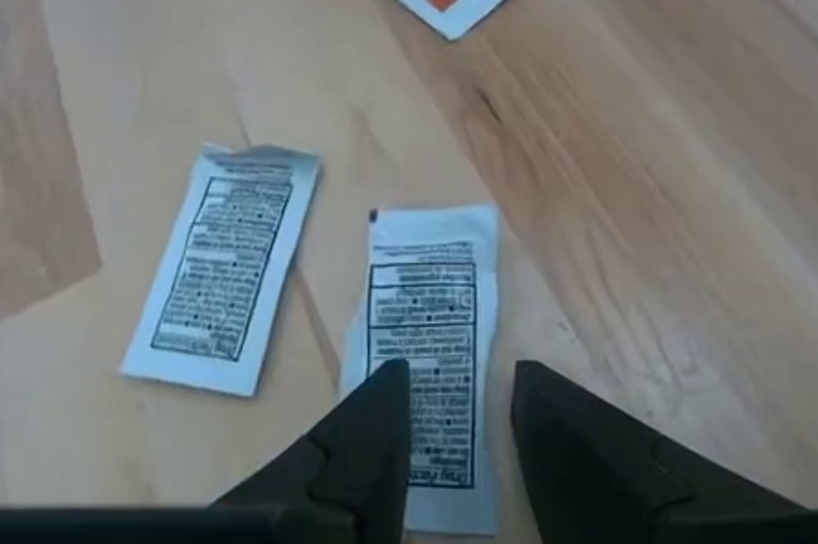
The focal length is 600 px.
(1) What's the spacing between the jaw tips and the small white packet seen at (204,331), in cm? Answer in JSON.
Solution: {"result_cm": 4.6}
